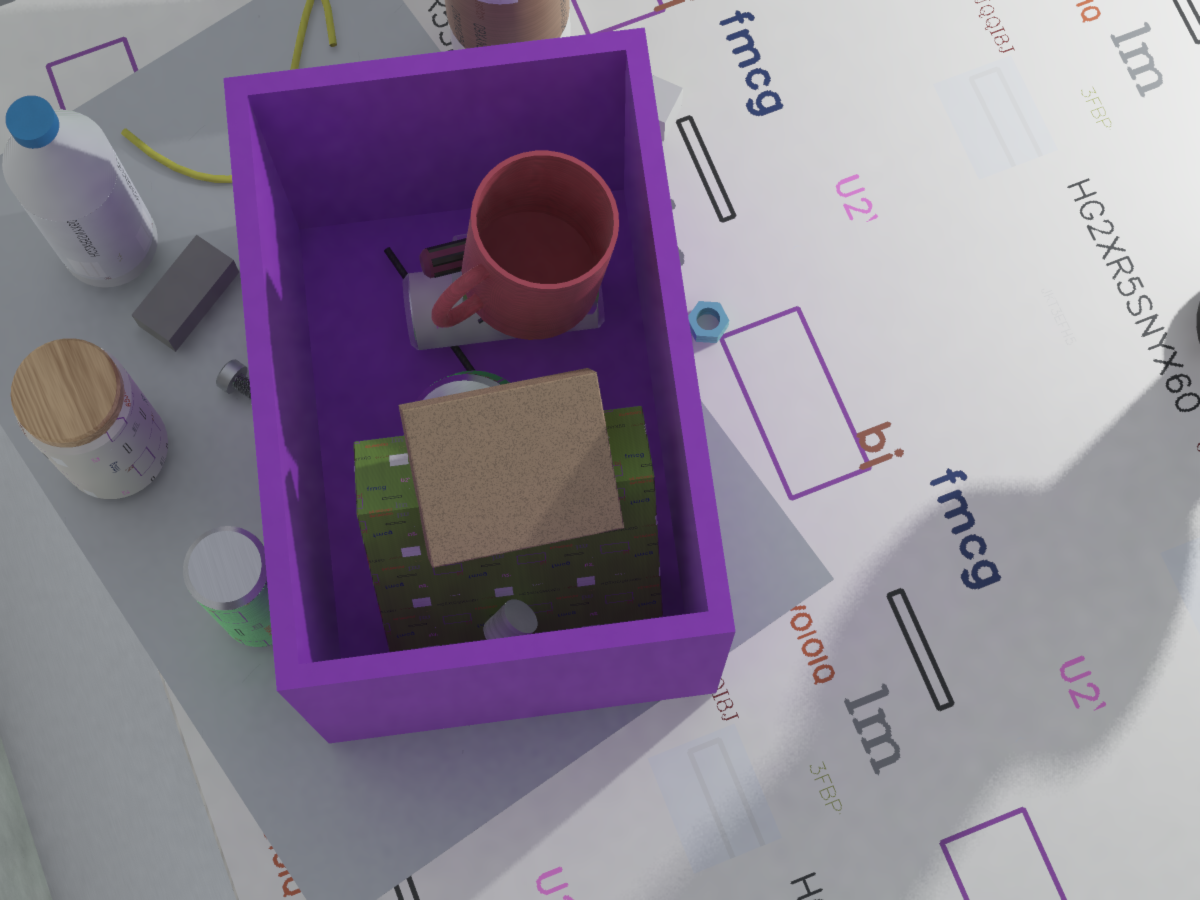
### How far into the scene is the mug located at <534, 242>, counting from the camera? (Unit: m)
1.29m

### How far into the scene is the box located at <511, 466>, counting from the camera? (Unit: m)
1.20m

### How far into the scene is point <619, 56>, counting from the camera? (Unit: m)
1.26m

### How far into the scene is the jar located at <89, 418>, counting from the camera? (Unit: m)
1.28m

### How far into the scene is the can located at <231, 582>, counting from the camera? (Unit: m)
1.25m

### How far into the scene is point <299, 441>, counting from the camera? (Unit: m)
1.29m

